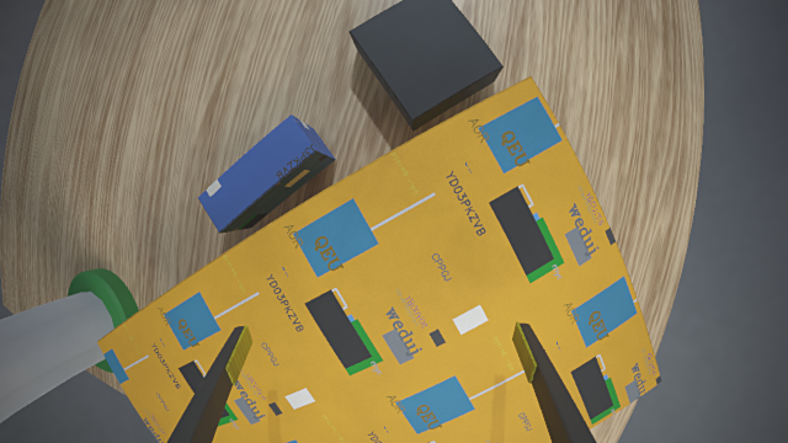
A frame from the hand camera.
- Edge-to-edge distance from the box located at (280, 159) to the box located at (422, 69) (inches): 1.9 in
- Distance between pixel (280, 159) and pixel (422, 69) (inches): 3.5 in
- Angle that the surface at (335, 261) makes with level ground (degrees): 0°
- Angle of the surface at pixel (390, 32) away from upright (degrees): 90°
